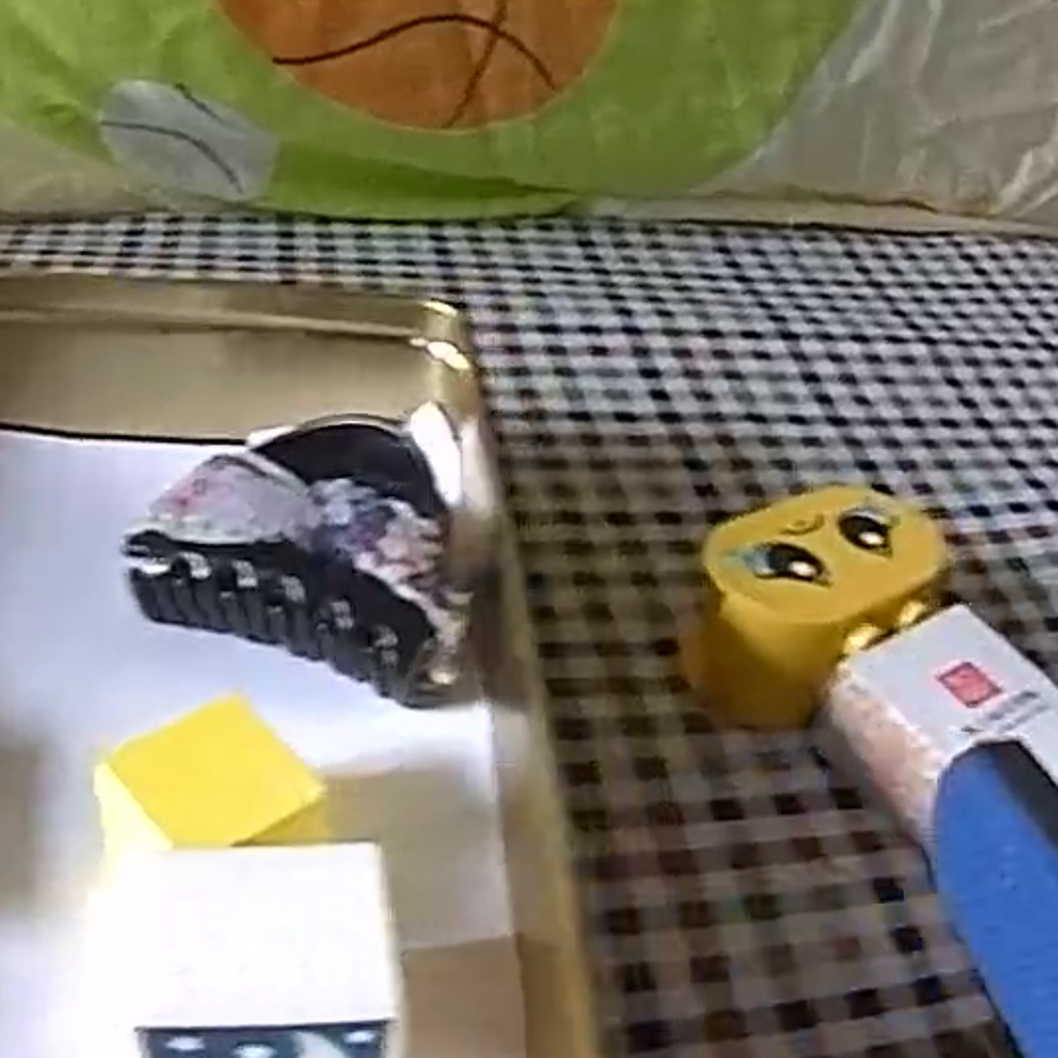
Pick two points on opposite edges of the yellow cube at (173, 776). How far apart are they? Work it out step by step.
Actual span ≈ 3.5 cm
Edges: (96, 784), (307, 764)
Span in pixels = sqrt((307 - 96)^2 + (784 - 764)^2) = 212 px
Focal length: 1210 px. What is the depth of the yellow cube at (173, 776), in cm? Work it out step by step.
Depth = focal length * actual span / span in pixels = 1210 * 3.5 / 212 = 20.0 cm
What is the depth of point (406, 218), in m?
0.450
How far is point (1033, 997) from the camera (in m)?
0.086
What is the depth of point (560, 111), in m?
0.411
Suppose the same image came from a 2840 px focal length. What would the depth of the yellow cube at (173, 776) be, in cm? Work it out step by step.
Depth = focal length * actual span / span in pixels = 2840 * 3.5 / 212 = 46.9 cm
